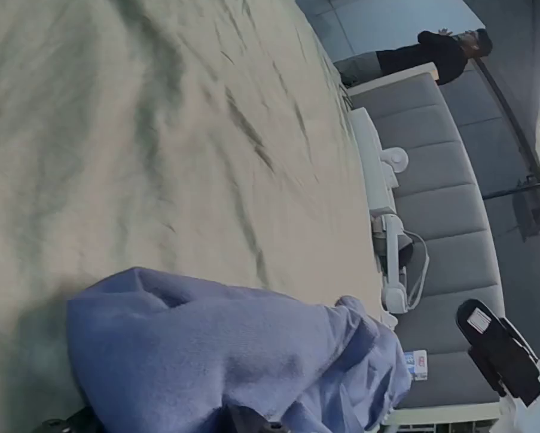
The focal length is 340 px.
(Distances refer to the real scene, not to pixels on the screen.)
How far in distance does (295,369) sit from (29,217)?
11.6 centimetres

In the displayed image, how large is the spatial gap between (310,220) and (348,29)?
3.33 metres

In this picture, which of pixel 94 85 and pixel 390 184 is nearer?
pixel 94 85

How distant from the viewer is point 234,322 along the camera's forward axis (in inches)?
4.38

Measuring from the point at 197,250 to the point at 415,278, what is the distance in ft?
2.87

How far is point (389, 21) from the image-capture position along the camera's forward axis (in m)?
2.82

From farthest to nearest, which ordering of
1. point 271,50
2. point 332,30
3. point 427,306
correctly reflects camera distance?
point 332,30 → point 427,306 → point 271,50

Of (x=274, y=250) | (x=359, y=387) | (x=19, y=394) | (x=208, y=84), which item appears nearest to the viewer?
(x=19, y=394)

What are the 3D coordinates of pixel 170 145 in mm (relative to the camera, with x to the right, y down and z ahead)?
(-45, -34, 152)

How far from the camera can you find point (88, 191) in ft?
0.34

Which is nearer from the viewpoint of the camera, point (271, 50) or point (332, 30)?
point (271, 50)

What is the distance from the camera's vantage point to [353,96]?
4.318 feet

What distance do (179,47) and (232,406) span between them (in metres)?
0.19

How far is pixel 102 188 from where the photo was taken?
108 mm

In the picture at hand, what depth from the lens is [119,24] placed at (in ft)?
0.46

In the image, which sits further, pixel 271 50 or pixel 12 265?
pixel 271 50

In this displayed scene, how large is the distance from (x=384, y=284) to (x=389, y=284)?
0.02 meters

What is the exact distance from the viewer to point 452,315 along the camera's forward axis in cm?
86.6

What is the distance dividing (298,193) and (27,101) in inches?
10.39

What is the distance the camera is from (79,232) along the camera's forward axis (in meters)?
0.10

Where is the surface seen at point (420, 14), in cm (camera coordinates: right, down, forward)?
(148.4, -186.1, 269.3)

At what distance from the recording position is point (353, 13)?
311.2cm

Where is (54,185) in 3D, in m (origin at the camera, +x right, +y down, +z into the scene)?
(-0.065, -0.011, 0.090)
